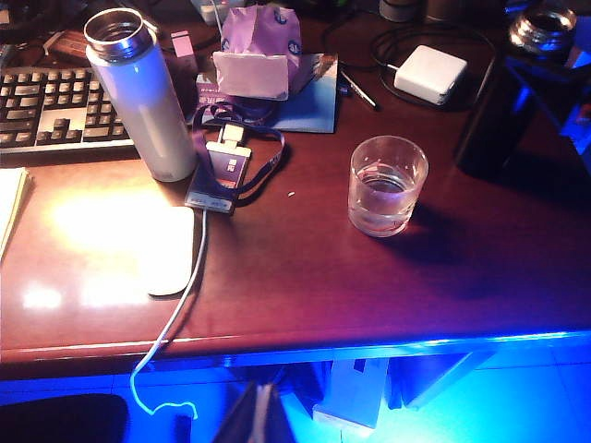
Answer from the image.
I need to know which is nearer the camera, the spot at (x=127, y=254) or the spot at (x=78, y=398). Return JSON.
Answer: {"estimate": "spot at (x=127, y=254)"}
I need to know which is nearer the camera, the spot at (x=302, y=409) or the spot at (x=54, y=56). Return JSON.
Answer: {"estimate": "spot at (x=54, y=56)"}
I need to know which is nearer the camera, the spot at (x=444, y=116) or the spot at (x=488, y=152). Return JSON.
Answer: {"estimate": "spot at (x=488, y=152)"}
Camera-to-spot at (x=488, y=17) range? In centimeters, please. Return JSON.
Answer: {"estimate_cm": 70.9}
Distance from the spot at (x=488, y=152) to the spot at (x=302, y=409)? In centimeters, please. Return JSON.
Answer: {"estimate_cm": 102.0}
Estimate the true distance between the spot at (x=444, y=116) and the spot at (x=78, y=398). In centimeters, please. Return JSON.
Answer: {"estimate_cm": 73.4}
